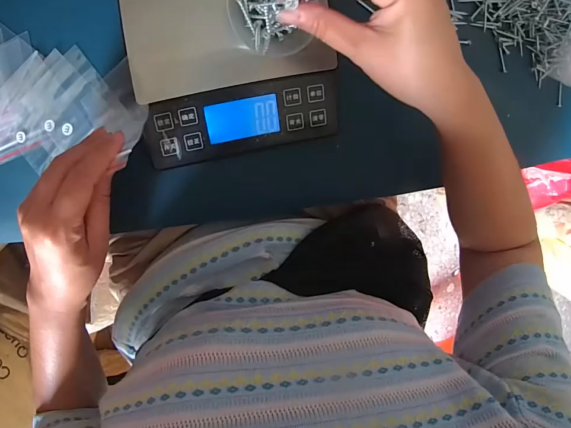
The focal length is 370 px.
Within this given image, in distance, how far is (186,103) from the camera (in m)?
0.268

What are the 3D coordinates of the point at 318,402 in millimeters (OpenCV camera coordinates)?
(20, 119, 207)

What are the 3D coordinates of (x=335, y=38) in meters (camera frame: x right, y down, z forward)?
(0.028, -0.095, 0.181)

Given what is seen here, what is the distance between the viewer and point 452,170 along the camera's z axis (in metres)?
0.263

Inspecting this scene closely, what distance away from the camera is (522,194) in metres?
0.256

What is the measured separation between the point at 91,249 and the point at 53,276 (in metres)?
0.034

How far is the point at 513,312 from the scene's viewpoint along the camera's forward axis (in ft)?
0.779

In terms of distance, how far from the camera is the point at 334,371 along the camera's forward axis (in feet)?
0.737

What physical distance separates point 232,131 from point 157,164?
0.069 meters

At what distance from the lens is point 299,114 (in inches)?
11.63

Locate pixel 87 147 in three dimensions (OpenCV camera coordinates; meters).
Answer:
(-0.131, -0.041, 0.213)

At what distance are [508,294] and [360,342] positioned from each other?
12.9 centimetres

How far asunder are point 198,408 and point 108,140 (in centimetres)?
18.1

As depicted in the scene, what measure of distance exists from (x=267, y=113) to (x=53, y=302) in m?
0.225

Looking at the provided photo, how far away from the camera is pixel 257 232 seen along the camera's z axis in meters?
0.341

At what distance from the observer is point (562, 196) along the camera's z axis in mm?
624

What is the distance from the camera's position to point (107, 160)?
21.0 cm

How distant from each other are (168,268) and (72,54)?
212 mm
